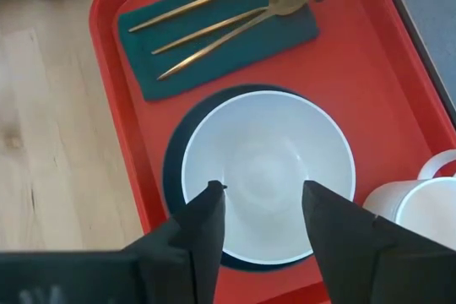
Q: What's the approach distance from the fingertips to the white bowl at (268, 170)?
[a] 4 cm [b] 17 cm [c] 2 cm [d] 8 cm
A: b
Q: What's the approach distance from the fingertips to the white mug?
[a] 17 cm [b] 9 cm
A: b
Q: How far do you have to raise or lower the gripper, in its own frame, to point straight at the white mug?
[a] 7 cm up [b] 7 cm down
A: b
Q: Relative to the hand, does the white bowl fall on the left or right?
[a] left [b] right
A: b
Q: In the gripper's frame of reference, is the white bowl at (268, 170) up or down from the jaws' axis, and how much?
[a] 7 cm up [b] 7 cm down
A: b
